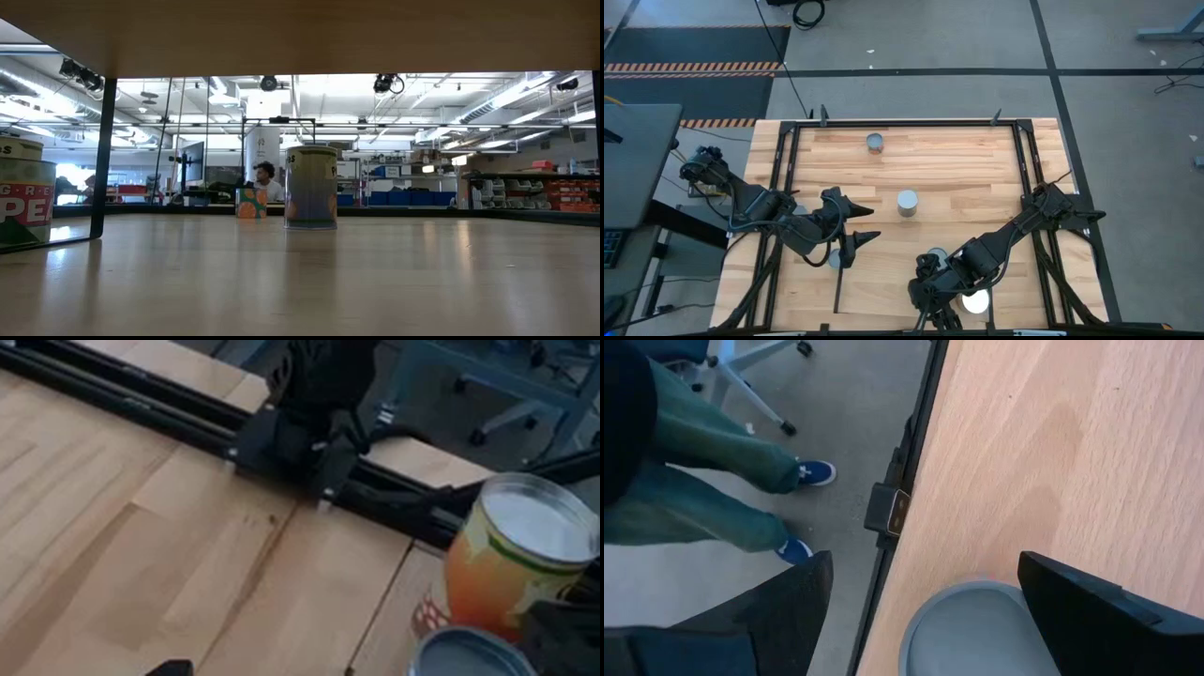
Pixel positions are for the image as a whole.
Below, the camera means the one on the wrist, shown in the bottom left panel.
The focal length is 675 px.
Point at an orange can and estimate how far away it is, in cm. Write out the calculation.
Pixel: (522, 548)
Opposite edges: (461, 529), (567, 586)
Apparent size = √((567 - 461)² + (586 - 529)²) = 120 px
Real size ≈ 6.1 cm
Distance = focal length × real size / apparent size = 675 × 6.1 / 120 = 34.3 cm
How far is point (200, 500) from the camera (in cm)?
67.4
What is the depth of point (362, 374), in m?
0.602
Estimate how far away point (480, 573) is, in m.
0.352
